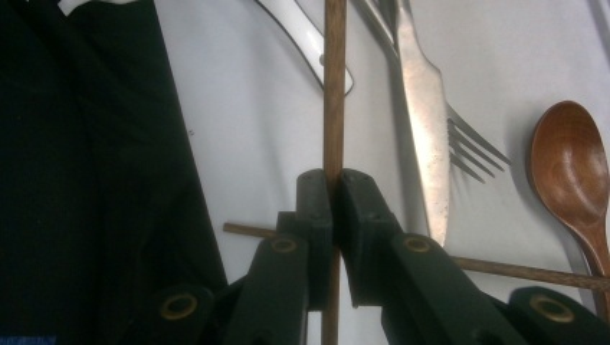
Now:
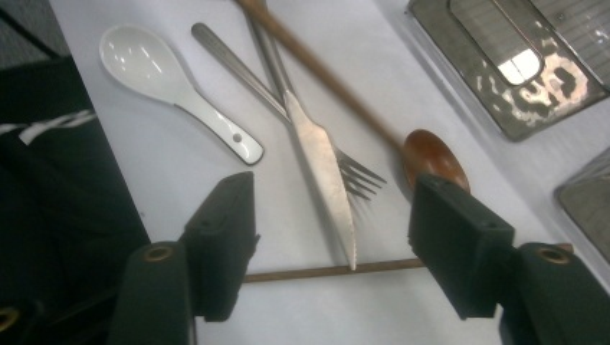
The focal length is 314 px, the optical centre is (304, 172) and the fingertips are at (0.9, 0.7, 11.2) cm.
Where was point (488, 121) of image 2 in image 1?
out of view
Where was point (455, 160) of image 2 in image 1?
[605, 160]
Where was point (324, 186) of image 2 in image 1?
[423, 149]
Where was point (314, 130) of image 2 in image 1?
[426, 71]
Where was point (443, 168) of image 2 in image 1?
[589, 169]
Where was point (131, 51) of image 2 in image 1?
out of view
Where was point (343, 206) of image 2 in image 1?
[442, 180]
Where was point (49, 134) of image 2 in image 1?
[92, 6]
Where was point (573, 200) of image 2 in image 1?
out of view
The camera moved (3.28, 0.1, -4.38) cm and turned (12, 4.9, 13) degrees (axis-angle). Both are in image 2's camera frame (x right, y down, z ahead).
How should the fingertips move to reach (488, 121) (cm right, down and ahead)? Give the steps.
Match in image 1: out of view, so can't triangulate
Depth ≈ 24.9 cm
Right of the camera = (x − centre x) × depth / focal length = (488 − 304) × 24.9 / 314 = 14.6 cm
Down from the camera = (y − centre y) × depth / focal length = (121 − 172) × 24.9 / 314 = -4.0 cm
From the fingertips = (right, down, depth) − fingertips = (14.6, -4.0, 24.9) − (0.9, 0.7, 11.2) = (13.7, -4.7, 13.7) cm
Between the fingers? no
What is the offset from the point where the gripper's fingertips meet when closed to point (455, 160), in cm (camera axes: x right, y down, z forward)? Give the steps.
Match in image 1: (605, 160)
Lens distortion: small
With the camera's turn undone = (605, 160) rotated by (-12, -4.9, -13) degrees = (553, 164)
Parallax in x = 553 − 455 = 98 px
Pixels from centre = 553 − 304 = 249 px
Depth = (focal length × move right − pixels from centre × move ahead) / parallax = (314 × 3.28 − 249 × (-4.38)) / 98 = (1029.92 − (-1090.62)) / 98 = 2120.54 / 98 = 21.6 cm
Right of the camera = (x − centre x) × depth / focal length = (455 − 304) × 21.6 / 314 = 10.4 cm
Down from the camera = (y − centre y) × depth / focal length = (160 − 172) × 21.6 / 314 = -0.8 cm
From the fingertips = (right, down, depth) − fingertips = (10.4, -0.8, 21.6) − (0.9, 0.7, 11.2) = (9.5, -1.5, 10.4) cm
Between the fingers? no
